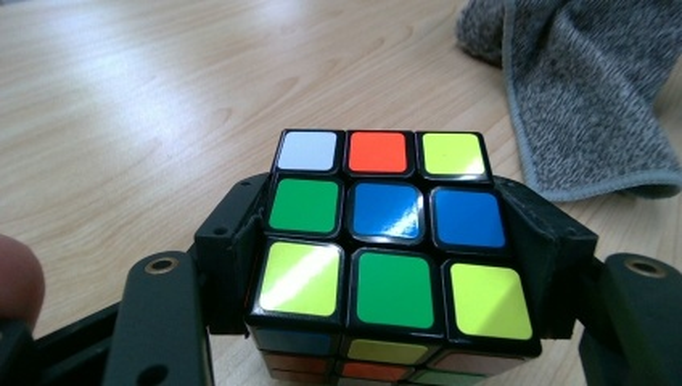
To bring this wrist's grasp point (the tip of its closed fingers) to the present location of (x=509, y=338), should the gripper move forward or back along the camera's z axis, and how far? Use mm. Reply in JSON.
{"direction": "back", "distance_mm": 47}

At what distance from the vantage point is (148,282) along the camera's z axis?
0.065 meters

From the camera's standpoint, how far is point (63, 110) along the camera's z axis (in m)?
0.200

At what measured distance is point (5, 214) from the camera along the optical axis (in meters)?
0.152

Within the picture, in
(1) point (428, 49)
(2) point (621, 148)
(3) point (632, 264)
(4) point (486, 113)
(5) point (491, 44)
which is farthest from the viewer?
(1) point (428, 49)

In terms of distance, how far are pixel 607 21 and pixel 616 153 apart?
0.085m

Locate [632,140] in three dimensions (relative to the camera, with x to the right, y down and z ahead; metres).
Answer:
(0.128, -0.023, 0.152)

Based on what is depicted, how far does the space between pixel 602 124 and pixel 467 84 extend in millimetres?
85

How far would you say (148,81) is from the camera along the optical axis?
0.727ft

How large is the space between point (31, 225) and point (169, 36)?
17.4 cm

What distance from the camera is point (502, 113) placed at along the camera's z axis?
0.208 meters

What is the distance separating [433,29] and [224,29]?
0.165 metres

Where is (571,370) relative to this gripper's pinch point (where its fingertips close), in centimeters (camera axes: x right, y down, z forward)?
(6.8, 5.3, 0.3)

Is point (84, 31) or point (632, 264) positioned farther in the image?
point (84, 31)

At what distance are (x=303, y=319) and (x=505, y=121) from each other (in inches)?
7.24

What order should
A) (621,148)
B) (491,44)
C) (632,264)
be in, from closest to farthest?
(632,264) → (621,148) → (491,44)

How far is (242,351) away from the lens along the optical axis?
118 millimetres

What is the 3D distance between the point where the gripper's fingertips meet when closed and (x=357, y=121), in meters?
0.099

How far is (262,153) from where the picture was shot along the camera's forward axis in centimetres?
18.0

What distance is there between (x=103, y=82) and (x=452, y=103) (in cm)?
21.9

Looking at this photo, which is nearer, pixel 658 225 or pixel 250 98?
pixel 658 225

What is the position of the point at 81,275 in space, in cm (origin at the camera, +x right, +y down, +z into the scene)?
(-10.1, 3.2, 13.4)

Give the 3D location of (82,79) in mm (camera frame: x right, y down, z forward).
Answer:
(-165, -73, 221)

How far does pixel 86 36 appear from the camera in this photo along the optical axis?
0.846 feet

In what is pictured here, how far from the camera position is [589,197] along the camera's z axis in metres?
0.167

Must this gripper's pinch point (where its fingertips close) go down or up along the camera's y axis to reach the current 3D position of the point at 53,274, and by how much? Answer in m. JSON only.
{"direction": "down", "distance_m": 0.024}
